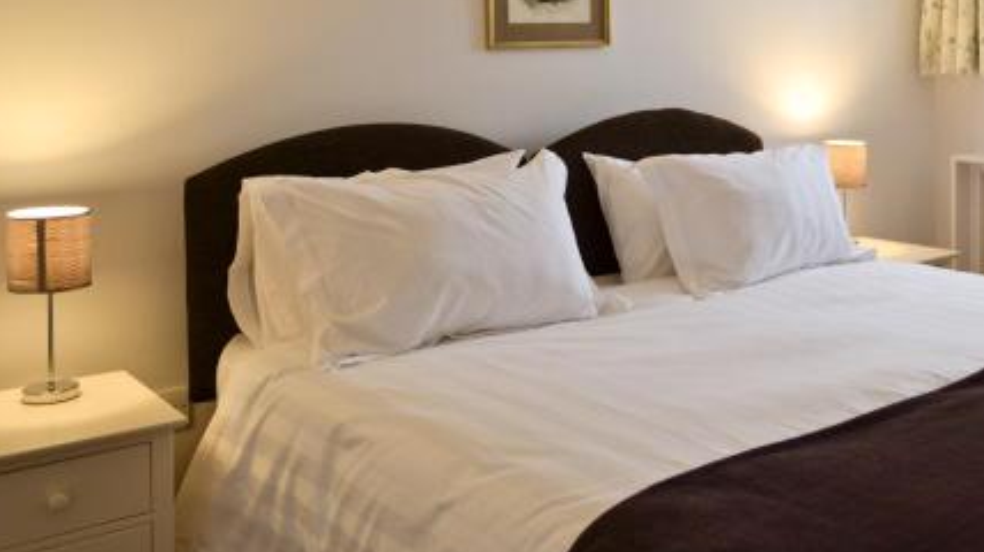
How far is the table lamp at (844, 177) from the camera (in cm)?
399.0
